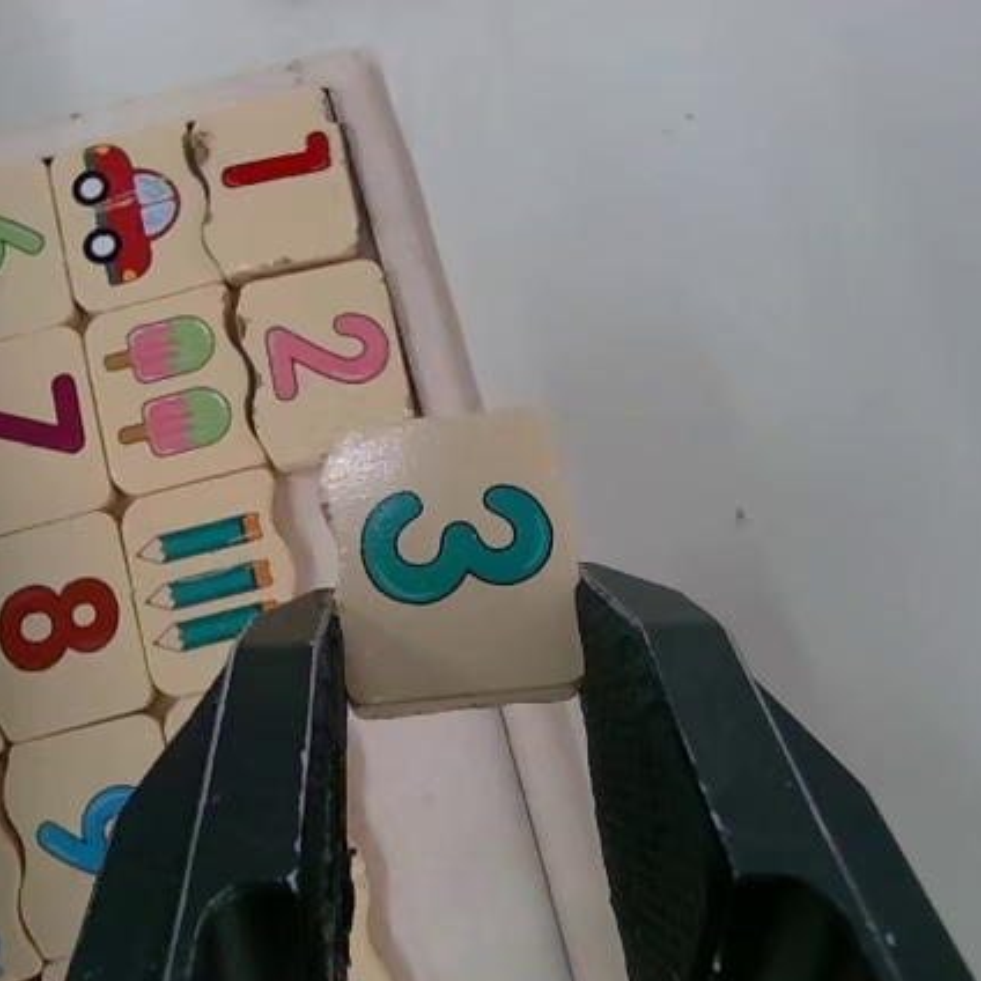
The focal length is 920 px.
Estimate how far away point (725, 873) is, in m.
0.060
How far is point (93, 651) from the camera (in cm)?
15.8
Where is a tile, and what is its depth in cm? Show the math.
Position in the image: (445, 510)
Edges: (436, 420), (471, 705)
Span in the image = sqrt((471 - 436)^2 + (705 - 420)^2) = 287 px
Real span ≈ 3.3 cm
Depth = focal length * real span / span in the image = 920 * 3.3 / 287 = 10.6 cm
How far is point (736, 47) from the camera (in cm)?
17.4
